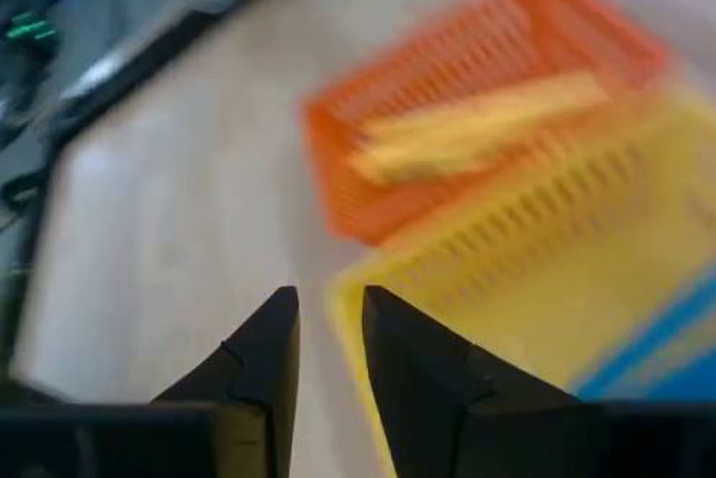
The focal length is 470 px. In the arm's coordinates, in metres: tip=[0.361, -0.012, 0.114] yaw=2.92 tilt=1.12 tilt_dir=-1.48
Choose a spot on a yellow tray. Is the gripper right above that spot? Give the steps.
Yellow tray: at (548, 268)
Going straight down, the gripper lands at: (485, 438)
Gap right in the image ~ 0.047 m
Gap up in the image ~ 0.067 m
Image right, in the arm's axes = (cos(yaw), sin(yaw)) = (cos(2.92), sin(2.92)) = (-0.976, 0.220)
Image up, in the arm's axes = (-sin(yaw), cos(yaw)) = (-0.220, -0.976)
Move = gap right * image right + gap up * image up = 0.047 * (-0.976, 0.220) + 0.067 * (-0.220, -0.976) = (-0.061, -0.055) m
Goal = tip + move = (0.361, -0.012) + (-0.061, -0.055) = (0.300, -0.067) m
Distance to move = sqrt((-0.061)**2 + (-0.055)**2) = 0.082 m
Lined up (within 0.02 m)? 0.082 >= 0.02, so no
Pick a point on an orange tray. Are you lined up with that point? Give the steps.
Orange tray: at (532, 29)
Going straight down, the gripper lands at: (485, 438)
Gap right in the image ~ 0.088 m
Gap up in the image ~ 0.199 m
Image right, in the arm's axes = (cos(yaw), sin(yaw)) = (cos(2.92), sin(2.92)) = (-0.976, 0.220)
Image up, in the arm's axes = (-sin(yaw), cos(yaw)) = (-0.220, -0.976)
Move = gap right * image right + gap up * image up = 0.088 * (-0.976, 0.220) + 0.199 * (-0.220, -0.976) = (-0.130, -0.175) m
Goal = tip + move = (0.361, -0.012) + (-0.130, -0.175) = (0.231, -0.187) m
Distance to move = sqrt((-0.130)**2 + (-0.175)**2) = 0.218 m
Lined up (within 0.02 m)? 0.218 >= 0.02, so no
